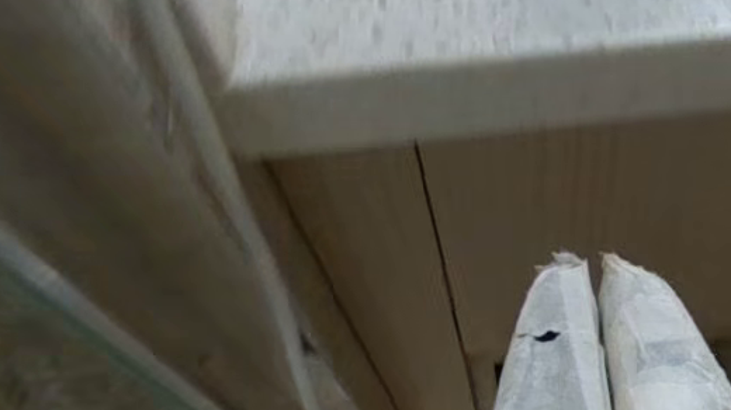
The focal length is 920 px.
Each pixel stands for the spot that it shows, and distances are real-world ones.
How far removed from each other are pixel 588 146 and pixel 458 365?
0.917ft

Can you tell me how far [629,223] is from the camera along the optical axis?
42.1 centimetres

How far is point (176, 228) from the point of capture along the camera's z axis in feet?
0.976

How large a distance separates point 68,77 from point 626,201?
9.83 inches

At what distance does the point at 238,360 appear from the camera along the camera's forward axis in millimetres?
374

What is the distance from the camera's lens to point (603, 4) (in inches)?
10.45

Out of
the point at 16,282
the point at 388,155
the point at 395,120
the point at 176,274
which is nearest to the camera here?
the point at 16,282

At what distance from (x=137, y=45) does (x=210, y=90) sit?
0.117ft

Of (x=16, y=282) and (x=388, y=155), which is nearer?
(x=16, y=282)

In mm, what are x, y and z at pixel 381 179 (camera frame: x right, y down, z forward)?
(6, -9, 375)

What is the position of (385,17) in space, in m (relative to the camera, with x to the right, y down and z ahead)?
(0.006, -0.053, 0.273)

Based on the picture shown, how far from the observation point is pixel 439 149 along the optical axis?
0.353 metres

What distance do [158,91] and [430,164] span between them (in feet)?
0.461

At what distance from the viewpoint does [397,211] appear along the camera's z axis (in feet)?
1.311

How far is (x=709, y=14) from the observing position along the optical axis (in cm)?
25.9

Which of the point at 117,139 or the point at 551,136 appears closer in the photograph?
the point at 117,139

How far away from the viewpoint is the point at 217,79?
10.50 inches

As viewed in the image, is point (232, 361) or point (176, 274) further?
point (232, 361)

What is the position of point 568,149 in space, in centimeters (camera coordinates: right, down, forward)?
(8.0, -2.2, 35.7)

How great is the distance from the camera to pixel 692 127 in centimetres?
34.4

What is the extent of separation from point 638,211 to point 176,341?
0.215 m

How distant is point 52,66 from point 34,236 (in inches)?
1.70

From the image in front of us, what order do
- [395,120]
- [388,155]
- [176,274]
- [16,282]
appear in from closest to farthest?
[16,282]
[395,120]
[176,274]
[388,155]
